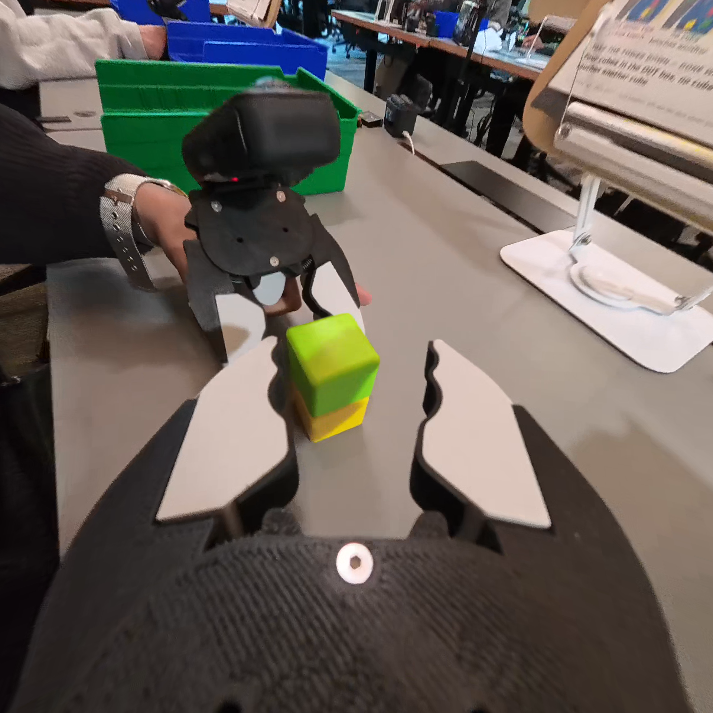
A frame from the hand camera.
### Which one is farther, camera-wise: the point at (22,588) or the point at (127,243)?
point at (127,243)

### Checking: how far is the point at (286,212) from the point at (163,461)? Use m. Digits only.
0.169

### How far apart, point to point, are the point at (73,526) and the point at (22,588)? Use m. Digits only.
0.041

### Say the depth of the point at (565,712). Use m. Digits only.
0.037

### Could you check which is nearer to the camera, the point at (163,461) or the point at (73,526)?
point at (163,461)

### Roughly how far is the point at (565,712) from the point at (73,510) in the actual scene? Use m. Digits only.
0.241

